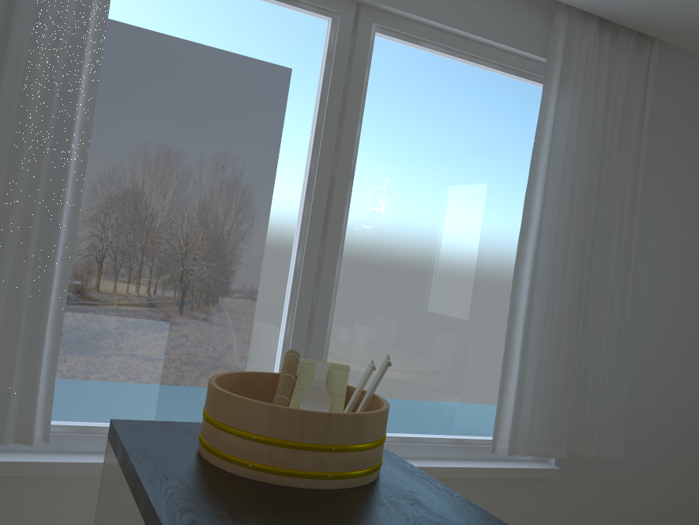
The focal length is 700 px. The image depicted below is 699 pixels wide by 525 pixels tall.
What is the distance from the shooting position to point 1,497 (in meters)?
2.38

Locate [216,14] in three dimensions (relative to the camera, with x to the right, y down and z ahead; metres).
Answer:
(-0.52, -0.97, 2.69)

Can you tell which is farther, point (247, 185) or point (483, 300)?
point (483, 300)

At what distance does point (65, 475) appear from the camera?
2427mm

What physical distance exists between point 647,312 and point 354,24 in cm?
212

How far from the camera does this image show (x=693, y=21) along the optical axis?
3212 millimetres

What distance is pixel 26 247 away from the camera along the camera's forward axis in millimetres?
2273

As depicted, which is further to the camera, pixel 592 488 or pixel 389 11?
pixel 592 488

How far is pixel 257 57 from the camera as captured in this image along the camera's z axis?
2777 mm

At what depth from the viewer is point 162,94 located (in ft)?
8.60

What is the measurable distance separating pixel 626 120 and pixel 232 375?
2701 mm

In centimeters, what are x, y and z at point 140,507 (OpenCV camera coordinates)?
(-34, 40, 116)

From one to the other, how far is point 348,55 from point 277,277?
3.27ft

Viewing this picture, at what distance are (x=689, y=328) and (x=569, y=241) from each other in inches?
41.7

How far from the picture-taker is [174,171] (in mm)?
2661

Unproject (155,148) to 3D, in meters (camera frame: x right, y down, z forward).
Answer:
(-0.74, -0.43, 2.62)

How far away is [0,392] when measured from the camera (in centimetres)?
226

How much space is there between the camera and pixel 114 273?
2.59 m

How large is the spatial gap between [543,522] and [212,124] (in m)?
2.44

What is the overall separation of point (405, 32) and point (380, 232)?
34.6 inches

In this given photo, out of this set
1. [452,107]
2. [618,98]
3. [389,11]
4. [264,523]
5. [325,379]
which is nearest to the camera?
[264,523]

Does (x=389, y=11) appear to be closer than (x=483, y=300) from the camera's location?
Yes

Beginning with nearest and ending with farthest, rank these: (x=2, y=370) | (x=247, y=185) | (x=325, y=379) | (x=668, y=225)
(x=325, y=379) < (x=2, y=370) < (x=247, y=185) < (x=668, y=225)
